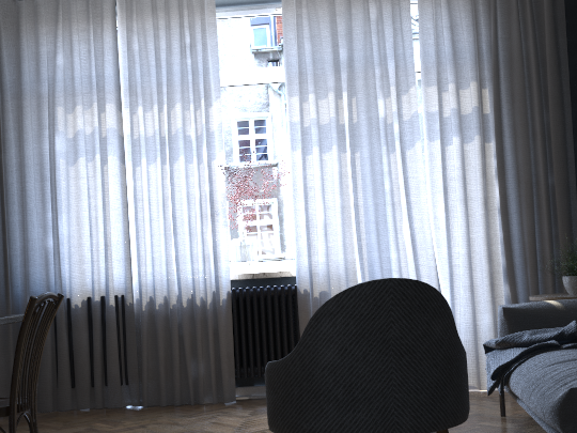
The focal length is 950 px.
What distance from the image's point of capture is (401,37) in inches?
242

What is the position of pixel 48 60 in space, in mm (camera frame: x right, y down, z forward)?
(-1602, -1042, 6397)

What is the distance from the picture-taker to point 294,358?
2772 millimetres

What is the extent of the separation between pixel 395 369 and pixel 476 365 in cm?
350

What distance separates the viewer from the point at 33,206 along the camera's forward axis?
21.0 ft

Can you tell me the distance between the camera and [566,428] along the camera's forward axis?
3118mm

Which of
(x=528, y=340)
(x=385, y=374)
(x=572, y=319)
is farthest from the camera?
(x=572, y=319)

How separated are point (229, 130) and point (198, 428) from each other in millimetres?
2268

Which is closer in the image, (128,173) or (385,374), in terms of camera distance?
(385,374)

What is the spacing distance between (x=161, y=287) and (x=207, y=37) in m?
1.67

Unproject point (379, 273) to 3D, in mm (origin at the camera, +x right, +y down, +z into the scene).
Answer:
(591, 367, 6109)

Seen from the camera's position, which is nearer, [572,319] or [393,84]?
[572,319]

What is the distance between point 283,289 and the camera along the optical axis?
20.3 ft

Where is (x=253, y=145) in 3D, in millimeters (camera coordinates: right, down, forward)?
(-242, -492, 6637)

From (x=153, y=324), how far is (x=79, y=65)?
1.81m

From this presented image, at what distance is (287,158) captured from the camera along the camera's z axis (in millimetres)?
6609

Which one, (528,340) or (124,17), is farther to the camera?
(124,17)

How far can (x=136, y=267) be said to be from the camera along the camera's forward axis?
6.28 metres

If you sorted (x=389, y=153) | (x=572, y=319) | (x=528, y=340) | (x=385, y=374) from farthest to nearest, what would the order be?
(x=389, y=153) > (x=572, y=319) > (x=528, y=340) > (x=385, y=374)

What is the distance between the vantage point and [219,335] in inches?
243

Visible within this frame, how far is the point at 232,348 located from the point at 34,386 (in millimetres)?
2532

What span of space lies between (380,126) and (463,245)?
3.07 feet

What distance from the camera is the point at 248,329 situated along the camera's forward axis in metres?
6.21
